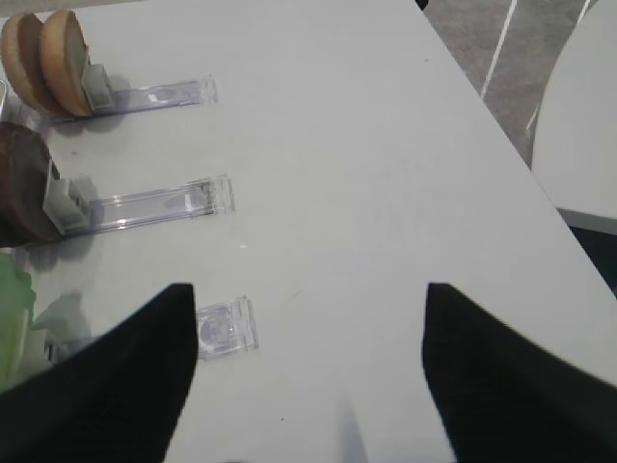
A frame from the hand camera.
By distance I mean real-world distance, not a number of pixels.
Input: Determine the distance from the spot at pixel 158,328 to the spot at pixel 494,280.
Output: 0.319 m.
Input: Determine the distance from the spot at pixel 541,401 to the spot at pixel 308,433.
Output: 0.257 m.
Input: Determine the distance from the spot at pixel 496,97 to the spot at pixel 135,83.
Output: 1.453 m.
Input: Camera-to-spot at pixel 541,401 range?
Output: 0.067 m.
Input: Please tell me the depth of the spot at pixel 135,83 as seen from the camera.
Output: 0.508 m.
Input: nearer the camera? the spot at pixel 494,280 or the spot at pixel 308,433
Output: The spot at pixel 308,433.
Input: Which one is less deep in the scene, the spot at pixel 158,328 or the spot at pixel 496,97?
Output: The spot at pixel 158,328.
